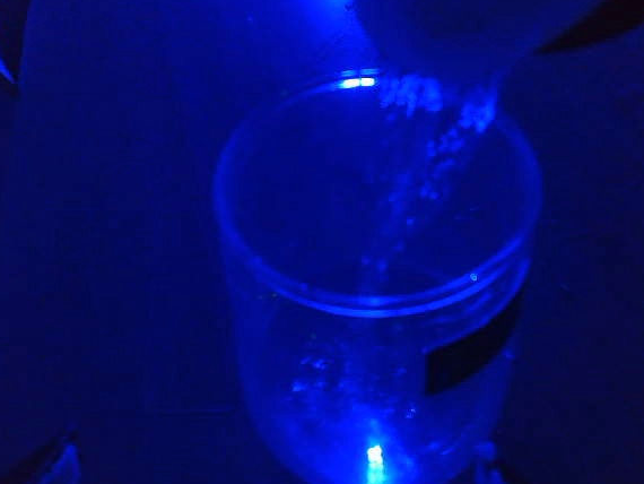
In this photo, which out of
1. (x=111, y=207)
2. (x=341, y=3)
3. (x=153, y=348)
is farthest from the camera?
(x=341, y=3)

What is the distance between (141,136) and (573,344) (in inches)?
15.22

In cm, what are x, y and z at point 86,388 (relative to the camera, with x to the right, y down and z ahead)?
(-14.7, 9.2, 32.3)

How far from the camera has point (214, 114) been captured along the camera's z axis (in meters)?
0.47

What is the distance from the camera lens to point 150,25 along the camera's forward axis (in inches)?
23.12

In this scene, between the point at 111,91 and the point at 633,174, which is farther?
the point at 111,91

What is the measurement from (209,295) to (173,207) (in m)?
0.09

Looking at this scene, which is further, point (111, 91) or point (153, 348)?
point (111, 91)

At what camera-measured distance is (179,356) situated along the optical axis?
328mm

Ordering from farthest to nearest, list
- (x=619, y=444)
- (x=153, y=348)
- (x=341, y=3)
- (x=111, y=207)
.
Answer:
(x=341, y=3) → (x=111, y=207) → (x=153, y=348) → (x=619, y=444)

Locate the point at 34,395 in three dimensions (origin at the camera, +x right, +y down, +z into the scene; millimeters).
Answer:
(-180, 96, 324)

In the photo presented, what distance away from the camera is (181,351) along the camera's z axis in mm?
330

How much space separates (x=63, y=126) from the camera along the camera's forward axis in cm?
49.2

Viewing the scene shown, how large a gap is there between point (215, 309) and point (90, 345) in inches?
3.31

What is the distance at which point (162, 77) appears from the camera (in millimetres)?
522

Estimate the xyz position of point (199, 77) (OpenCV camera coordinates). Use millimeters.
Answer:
(-122, -163, 514)

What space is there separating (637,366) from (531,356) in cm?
5.7

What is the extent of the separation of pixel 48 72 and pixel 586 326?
563mm

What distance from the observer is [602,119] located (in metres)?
0.41

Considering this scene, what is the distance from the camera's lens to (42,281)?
1.247 ft

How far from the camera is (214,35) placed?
1.834 ft

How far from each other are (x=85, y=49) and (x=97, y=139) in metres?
0.17
